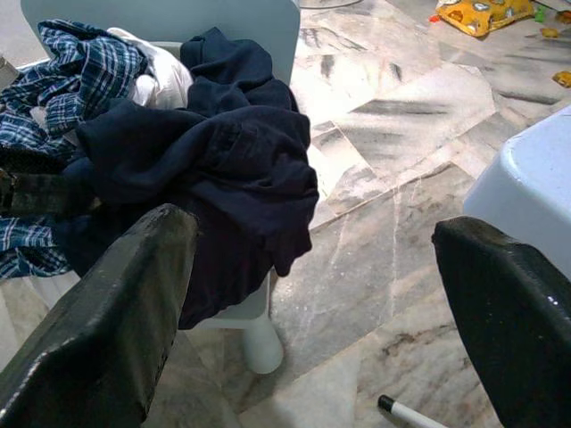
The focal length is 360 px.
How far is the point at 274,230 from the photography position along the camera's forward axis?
31.8 centimetres

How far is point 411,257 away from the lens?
951 millimetres

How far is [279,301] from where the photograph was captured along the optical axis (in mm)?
874

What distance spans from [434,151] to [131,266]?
1.242m

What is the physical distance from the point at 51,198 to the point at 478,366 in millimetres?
291

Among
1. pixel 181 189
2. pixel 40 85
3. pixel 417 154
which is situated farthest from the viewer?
pixel 417 154

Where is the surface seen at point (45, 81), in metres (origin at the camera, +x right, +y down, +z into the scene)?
(-0.231, -0.126, 0.354)

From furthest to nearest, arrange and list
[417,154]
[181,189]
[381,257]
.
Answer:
[417,154] → [381,257] → [181,189]

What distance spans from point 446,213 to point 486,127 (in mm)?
428

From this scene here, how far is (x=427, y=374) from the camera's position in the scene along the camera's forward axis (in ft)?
2.583

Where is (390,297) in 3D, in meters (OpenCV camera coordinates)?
(0.260, 0.209, 0.886)

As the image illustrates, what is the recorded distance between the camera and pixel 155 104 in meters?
0.339

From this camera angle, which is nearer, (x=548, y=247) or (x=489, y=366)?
(x=489, y=366)

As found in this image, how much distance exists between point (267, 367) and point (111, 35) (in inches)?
25.97

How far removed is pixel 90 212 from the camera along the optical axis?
11.45 inches

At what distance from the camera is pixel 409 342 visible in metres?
0.825

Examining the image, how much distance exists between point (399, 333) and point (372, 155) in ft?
1.849

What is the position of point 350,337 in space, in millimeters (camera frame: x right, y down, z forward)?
(152, 287, 829)

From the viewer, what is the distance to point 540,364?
6.2cm

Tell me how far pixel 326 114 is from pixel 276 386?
88.4 centimetres

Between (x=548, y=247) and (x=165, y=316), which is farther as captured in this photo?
(x=548, y=247)

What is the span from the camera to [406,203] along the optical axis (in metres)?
1.052

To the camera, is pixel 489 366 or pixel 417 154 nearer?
pixel 489 366
